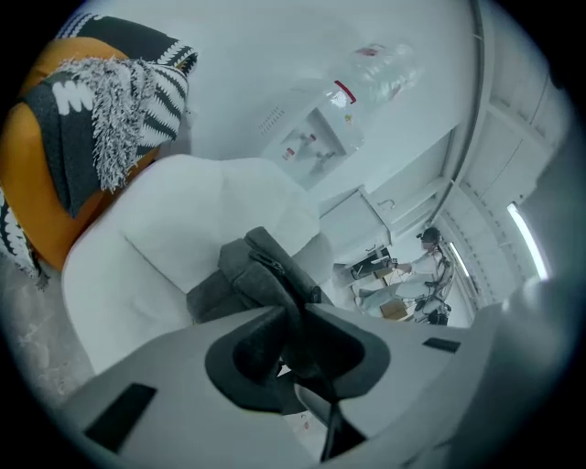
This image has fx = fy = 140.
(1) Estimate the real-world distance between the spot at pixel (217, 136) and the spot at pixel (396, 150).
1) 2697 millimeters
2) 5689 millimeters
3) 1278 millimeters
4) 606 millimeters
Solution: 3
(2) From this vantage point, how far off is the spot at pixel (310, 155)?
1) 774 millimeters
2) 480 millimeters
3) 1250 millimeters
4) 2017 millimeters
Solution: 2
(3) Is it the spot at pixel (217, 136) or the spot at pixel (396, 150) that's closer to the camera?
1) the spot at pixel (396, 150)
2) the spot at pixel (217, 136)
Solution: 2
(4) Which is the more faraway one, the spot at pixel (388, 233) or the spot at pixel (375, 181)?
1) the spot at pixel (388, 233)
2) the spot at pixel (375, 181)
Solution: 2
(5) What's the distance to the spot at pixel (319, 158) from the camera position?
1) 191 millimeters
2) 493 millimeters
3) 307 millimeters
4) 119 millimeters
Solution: 2
